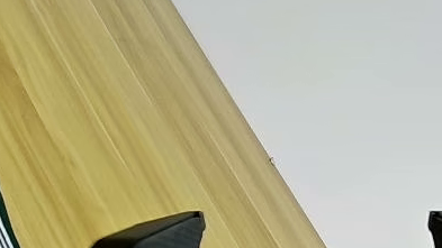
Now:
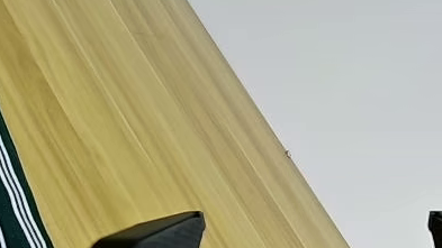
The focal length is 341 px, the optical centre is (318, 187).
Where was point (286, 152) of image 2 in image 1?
[270, 158]
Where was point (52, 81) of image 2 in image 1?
[29, 87]
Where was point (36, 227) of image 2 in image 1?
[5, 231]
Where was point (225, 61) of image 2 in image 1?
[211, 68]
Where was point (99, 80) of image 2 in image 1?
[78, 86]
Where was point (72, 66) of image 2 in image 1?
[51, 73]
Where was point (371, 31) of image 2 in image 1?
[354, 44]
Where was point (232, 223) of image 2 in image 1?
[209, 230]
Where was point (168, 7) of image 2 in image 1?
[154, 13]
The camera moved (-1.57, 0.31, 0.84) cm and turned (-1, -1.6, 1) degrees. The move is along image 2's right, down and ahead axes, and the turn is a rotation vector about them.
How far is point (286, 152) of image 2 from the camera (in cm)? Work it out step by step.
Same point in image 1: (270, 158)
Lens distortion: small
Without the rotation = (270, 158) rotated by (1, 1.6, -1) degrees = (279, 153)
Parallax in x = 279 − 286 = -7 px, too small to triangulate
Estimated depth ≈ 67.9 cm
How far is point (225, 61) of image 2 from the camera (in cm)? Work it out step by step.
Same point in image 1: (211, 68)
Lens distortion: small
Without the rotation = (211, 68) rotated by (1, 1.6, -1) degrees = (219, 64)
Parallax in x = 219 − 225 = -6 px, too small to triangulate
Estimated depth ≈ 72.7 cm
